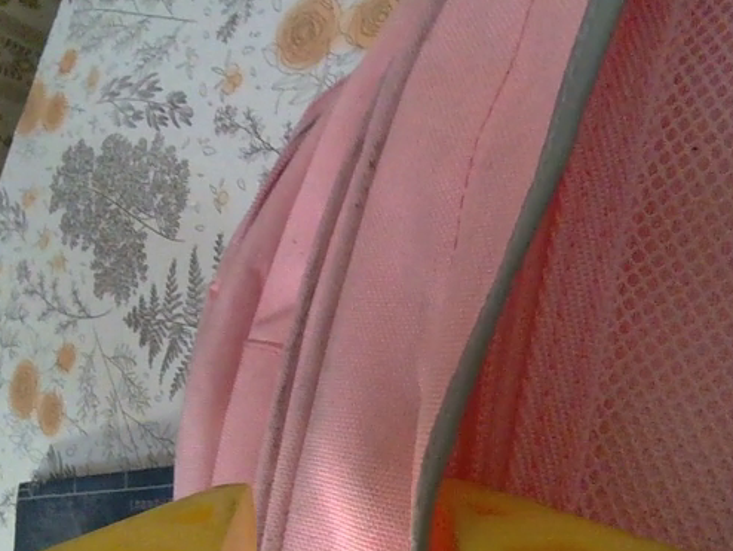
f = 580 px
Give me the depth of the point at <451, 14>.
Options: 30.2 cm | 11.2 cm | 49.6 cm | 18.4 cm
11.2 cm
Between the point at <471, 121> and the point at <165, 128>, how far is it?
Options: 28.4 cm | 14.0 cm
28.4 cm
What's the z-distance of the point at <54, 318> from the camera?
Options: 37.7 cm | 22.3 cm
37.7 cm
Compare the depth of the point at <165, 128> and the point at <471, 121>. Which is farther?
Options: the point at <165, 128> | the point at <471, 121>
the point at <165, 128>
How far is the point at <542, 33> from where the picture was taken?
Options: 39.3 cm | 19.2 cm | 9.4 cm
9.4 cm
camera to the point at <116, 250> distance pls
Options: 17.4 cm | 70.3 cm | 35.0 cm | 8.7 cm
35.0 cm
